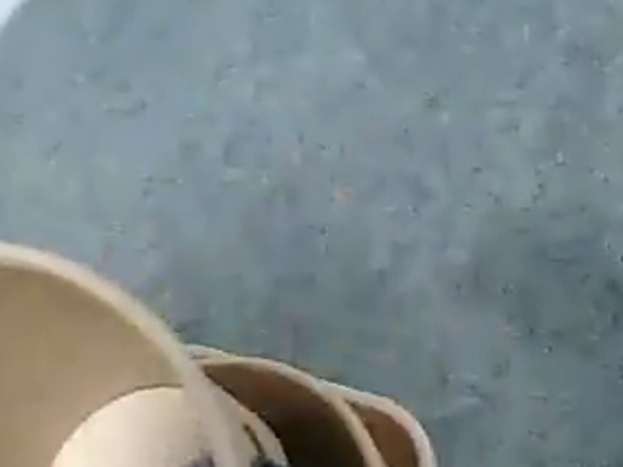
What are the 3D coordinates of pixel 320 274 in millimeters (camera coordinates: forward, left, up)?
(446, -4, -18)

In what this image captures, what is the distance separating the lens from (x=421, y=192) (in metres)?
0.449

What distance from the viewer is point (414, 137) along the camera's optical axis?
0.460 meters

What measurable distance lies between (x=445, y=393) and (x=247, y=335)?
93mm

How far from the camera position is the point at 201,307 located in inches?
17.88

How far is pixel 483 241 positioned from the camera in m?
0.432

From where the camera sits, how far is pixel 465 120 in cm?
45.7

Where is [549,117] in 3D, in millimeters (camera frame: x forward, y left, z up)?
(447, -105, 51)

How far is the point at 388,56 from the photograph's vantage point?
0.481 m

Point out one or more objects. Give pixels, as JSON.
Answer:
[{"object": "nested cups", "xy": [340, 432]}]

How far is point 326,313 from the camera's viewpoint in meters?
0.437

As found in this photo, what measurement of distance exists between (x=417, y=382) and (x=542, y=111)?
0.135m

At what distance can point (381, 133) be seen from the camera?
46.6cm
